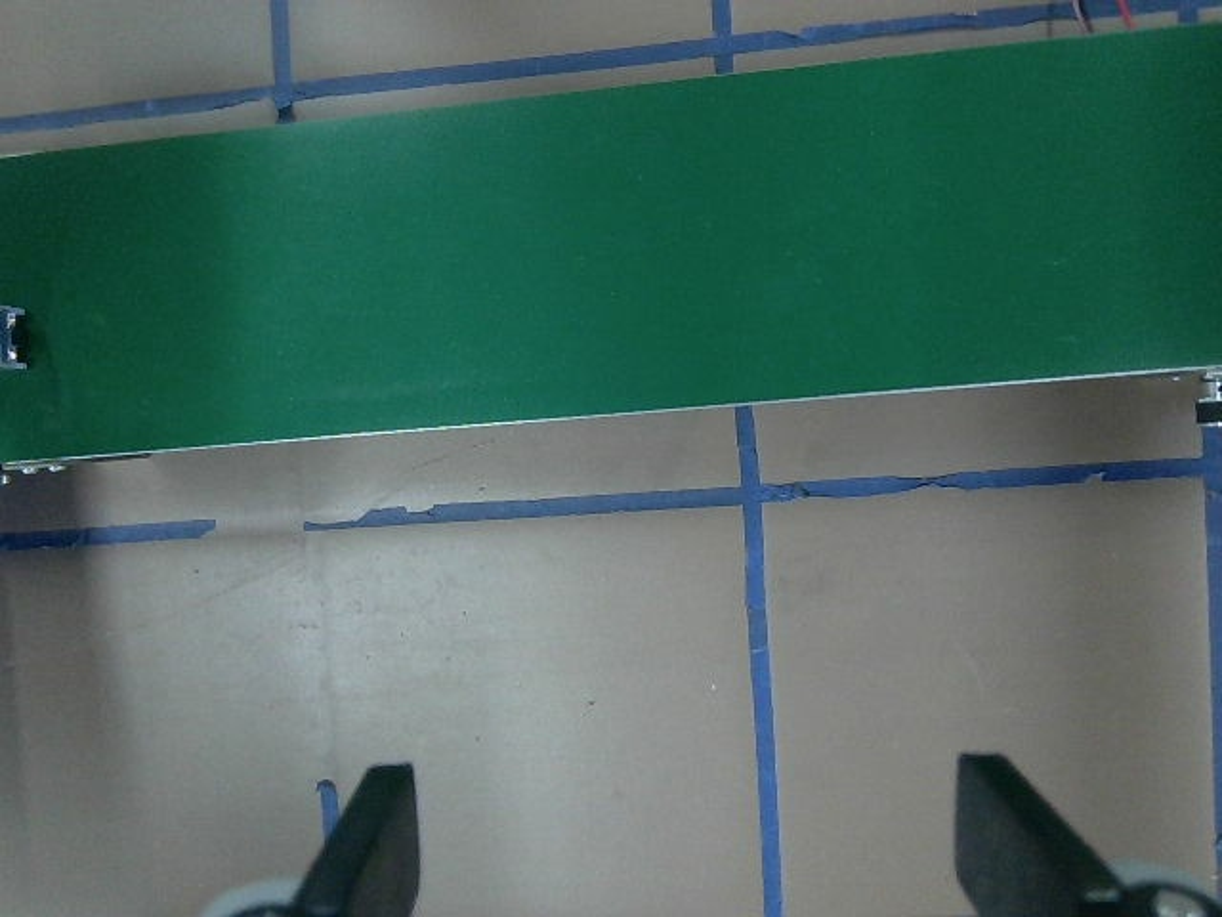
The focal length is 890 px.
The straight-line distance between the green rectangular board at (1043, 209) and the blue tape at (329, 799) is 19 inches.
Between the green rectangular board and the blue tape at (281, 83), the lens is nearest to the green rectangular board.
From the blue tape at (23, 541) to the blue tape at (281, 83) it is 12 inches.
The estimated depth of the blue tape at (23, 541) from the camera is 20 inches.
